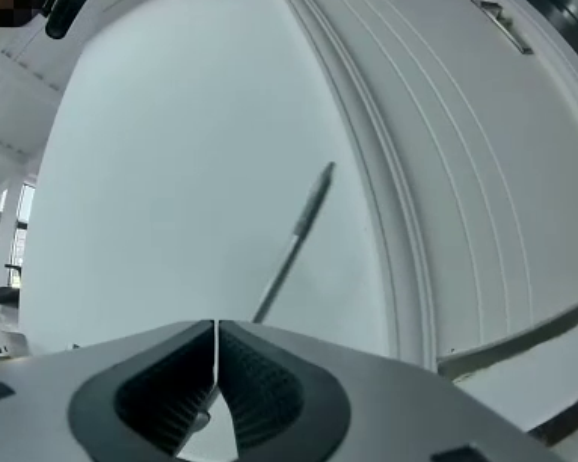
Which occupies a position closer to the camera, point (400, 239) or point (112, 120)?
point (400, 239)

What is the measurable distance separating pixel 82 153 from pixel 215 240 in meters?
0.738

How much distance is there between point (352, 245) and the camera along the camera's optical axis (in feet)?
1.538

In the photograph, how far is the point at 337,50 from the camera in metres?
0.555

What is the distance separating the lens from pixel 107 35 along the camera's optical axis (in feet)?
2.731

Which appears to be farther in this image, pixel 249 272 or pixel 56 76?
pixel 56 76

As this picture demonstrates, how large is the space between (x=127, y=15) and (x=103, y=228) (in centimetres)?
151.7

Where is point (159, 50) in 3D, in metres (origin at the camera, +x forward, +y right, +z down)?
(0.678, -0.508, -0.772)

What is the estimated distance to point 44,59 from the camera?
116.0cm

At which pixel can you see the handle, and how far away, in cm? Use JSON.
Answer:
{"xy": [296, 242], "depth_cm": 48.2}

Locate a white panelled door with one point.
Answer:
(494, 113)

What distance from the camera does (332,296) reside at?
45.7cm

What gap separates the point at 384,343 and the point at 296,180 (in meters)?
0.372

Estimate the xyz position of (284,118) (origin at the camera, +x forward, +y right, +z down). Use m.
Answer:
(0.536, -0.001, -0.279)

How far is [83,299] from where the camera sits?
1.701ft

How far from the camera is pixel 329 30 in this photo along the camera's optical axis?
0.576 meters

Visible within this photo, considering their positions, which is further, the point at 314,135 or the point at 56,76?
the point at 56,76

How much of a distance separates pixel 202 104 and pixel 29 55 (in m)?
3.026

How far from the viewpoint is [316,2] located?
0.646m
